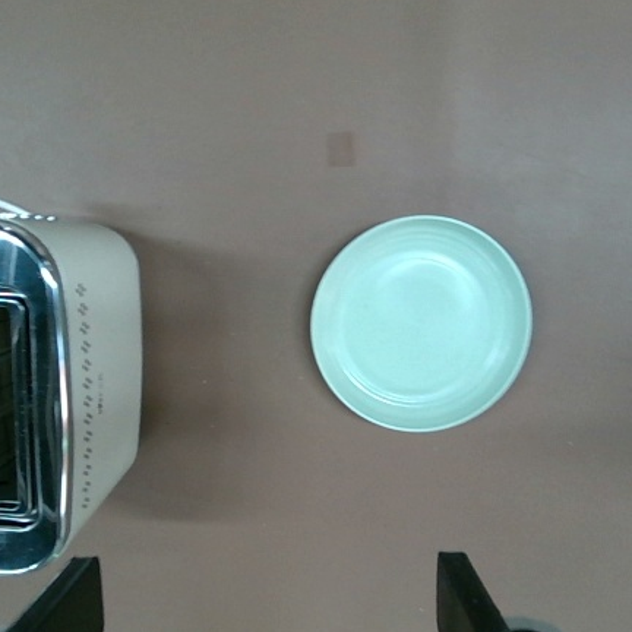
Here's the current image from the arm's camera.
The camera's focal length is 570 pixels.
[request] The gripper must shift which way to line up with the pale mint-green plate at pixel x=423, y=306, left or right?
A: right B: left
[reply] A
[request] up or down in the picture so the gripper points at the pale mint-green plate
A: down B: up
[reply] B
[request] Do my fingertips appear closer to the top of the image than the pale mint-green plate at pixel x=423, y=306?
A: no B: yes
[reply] A
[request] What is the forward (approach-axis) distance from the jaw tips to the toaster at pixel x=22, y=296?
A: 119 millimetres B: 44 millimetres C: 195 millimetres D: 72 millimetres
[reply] C
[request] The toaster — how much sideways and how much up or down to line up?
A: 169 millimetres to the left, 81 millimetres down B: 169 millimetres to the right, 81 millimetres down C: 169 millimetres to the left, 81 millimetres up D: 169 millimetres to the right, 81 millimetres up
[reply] C
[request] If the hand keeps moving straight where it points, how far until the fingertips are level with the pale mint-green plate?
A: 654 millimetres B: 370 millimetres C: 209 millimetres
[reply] B
